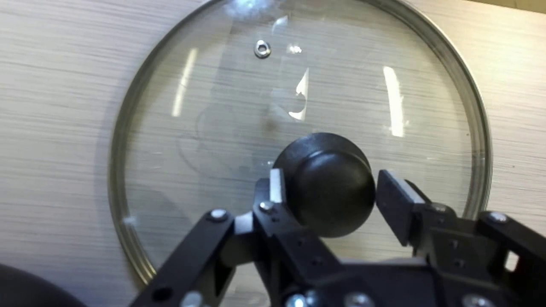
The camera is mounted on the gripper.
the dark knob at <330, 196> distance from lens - 0.161 metres.
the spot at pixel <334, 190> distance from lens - 0.161 metres.
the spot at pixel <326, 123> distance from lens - 0.205 metres.
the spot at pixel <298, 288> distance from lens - 0.087 metres.
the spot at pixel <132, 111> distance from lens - 0.192 metres.
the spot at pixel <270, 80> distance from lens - 0.198 metres.
